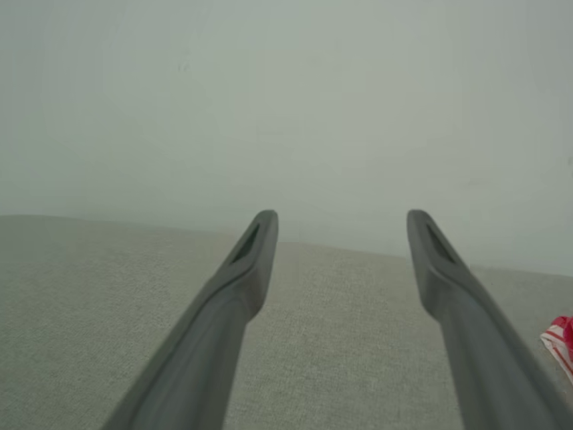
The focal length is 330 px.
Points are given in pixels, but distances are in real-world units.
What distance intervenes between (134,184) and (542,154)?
0.837 m

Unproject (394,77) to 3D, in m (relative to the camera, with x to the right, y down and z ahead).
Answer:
(0.181, -0.233, 0.521)

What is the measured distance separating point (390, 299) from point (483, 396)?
31.2cm

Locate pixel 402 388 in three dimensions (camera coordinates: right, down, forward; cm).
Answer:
(9.2, 13.9, 25.2)

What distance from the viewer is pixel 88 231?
576mm

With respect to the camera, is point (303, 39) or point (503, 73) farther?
point (303, 39)

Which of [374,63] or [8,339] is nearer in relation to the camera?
[8,339]

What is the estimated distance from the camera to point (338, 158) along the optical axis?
0.608 meters

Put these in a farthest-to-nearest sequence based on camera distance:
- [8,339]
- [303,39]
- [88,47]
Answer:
[88,47]
[303,39]
[8,339]

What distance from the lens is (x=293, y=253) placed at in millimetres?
467

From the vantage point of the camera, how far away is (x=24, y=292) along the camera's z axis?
16.15 inches

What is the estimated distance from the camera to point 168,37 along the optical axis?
24.85 inches

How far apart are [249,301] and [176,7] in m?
0.681

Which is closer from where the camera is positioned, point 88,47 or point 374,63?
point 374,63

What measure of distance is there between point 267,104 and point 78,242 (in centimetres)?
37.5

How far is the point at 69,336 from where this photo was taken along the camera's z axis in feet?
1.109

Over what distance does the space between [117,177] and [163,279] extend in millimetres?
489

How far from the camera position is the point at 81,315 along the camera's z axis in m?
0.367

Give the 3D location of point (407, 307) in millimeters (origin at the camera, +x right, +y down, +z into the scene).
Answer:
(129, 100, 338)

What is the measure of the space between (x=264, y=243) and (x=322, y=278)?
1.034 feet

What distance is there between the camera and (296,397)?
0.256m

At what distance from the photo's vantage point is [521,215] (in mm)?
531

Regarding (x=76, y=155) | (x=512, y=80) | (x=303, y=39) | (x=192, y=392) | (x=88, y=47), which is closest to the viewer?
(x=192, y=392)
